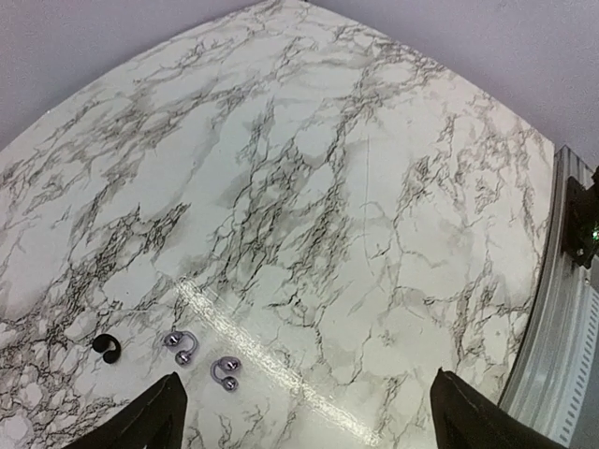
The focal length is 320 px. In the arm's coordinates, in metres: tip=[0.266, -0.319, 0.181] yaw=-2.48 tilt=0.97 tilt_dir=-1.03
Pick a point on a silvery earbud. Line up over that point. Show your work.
Silvery earbud: at (227, 364)
Going straight down, the gripper lands at: (275, 397)
Offset right in the image ≈ -0.040 m
Offset up in the image ≈ 0.026 m
Image right, in the arm's axes = (cos(yaw), sin(yaw)) = (cos(-2.48), sin(-2.48)) = (-0.789, -0.614)
Image up, in the arm's axes = (-sin(yaw), cos(yaw)) = (0.614, -0.789)
Move = offset right × image right + offset up × image up = -0.040 × (-0.789, -0.614) + 0.026 × (0.614, -0.789) = (0.048, 0.004) m
Goal = tip + move = (0.266, -0.319) + (0.048, 0.004) = (0.314, -0.315) m
Distance to move = √(0.048² + 0.004²) = 0.048 m
Lined up already (within 0.02 m)? 0.048 ≥ 0.02, so no
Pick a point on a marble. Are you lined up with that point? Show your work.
Marble: at (282, 186)
Going straight down, the gripper lands at: (275, 397)
Offset right in the image ≈ 0.001 m
Offset up in the image ≈ 0.211 m
Image right, in the arm's axes = (cos(yaw), sin(yaw)) = (cos(-2.48), sin(-2.48)) = (-0.789, -0.614)
Image up, in the arm's axes = (-sin(yaw), cos(yaw)) = (0.614, -0.789)
Move = offset right × image right + offset up × image up = 0.001 × (-0.789, -0.614) + 0.211 × (0.614, -0.789) = (0.129, -0.167) m
Goal = tip + move = (0.266, -0.319) + (0.129, -0.167) = (0.395, -0.486) m
Distance to move = √(0.129² + (-0.167)²) = 0.211 m
Lined up (within 0.02 m)? 0.211 ≥ 0.02, so no
